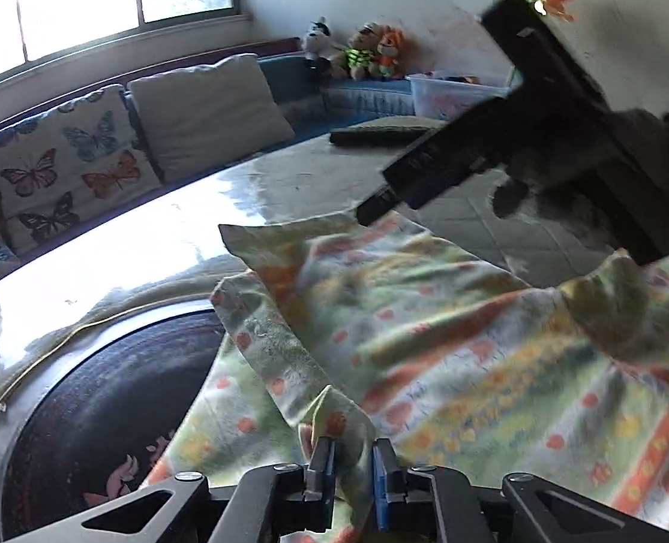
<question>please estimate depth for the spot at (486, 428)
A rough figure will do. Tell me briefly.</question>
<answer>Maybe 19 cm.</answer>
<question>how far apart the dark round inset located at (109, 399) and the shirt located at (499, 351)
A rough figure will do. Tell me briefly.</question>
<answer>Roughly 22 cm.</answer>
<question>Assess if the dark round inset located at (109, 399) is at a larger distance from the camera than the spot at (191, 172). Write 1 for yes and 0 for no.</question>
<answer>0</answer>
